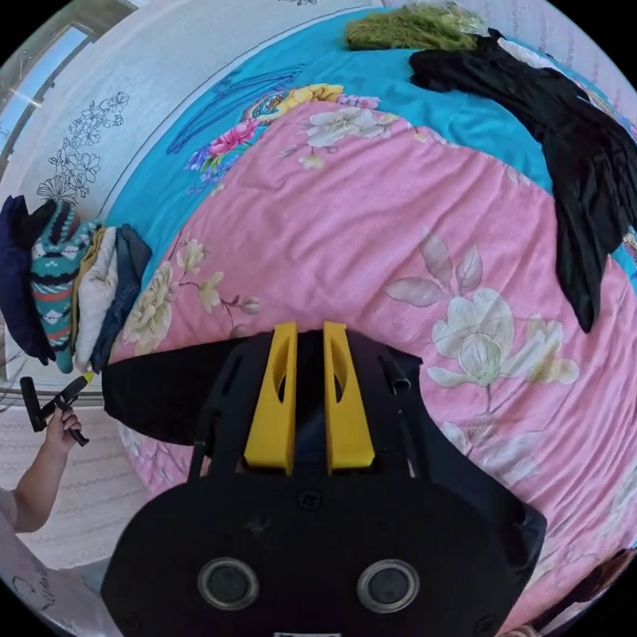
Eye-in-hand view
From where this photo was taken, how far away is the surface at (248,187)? 32.9 centimetres
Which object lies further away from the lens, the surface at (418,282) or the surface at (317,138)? the surface at (317,138)
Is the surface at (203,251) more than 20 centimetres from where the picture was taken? yes
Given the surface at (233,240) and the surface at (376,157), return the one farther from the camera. the surface at (233,240)
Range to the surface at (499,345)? 18.0 centimetres
